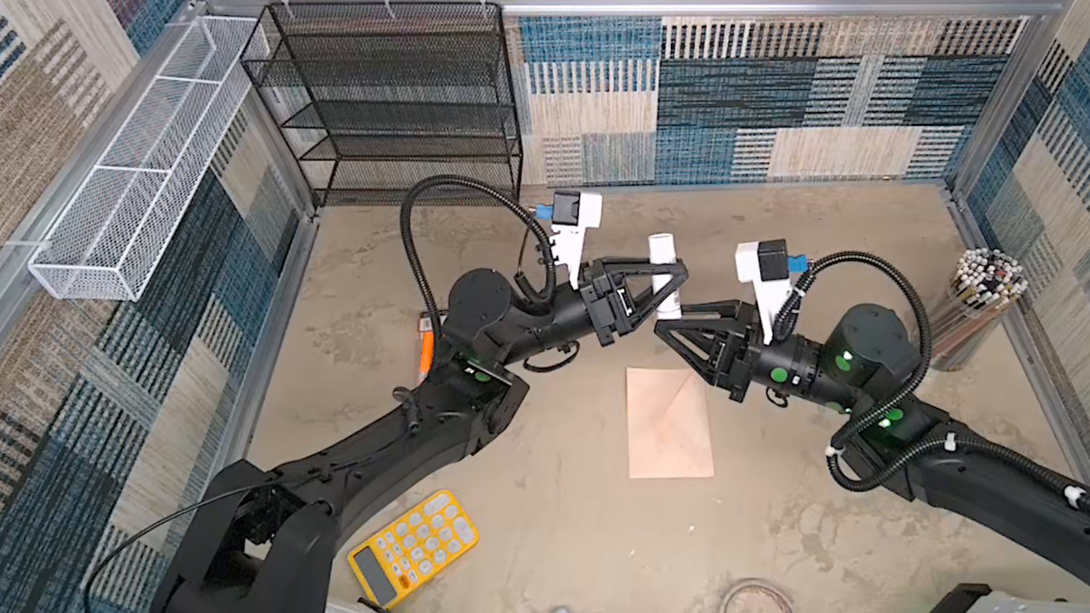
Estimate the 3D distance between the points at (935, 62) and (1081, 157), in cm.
25.5
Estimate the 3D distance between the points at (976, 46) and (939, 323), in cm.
44.2
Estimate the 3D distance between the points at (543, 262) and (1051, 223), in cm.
81.3
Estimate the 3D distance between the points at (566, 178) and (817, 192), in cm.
45.4
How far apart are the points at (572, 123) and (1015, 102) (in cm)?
71.7
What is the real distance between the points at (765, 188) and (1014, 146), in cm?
40.0
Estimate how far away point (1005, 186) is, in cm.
113.8
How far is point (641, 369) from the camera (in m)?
0.999
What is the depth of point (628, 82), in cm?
109.8
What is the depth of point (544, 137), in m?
1.178
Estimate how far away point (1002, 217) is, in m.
1.152
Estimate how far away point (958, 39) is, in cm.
104.2
